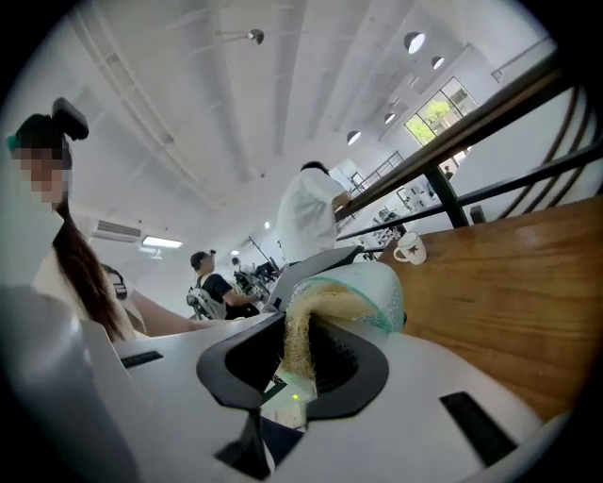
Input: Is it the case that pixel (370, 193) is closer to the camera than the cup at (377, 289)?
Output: no
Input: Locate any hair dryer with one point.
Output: I can't find the hair dryer in this picture.
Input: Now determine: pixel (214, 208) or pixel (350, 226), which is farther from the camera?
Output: Pixel (350, 226), by depth.
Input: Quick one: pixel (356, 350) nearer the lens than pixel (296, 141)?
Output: yes
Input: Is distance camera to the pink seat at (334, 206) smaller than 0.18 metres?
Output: I'd need a view that shows the pink seat, and this one doesn't.
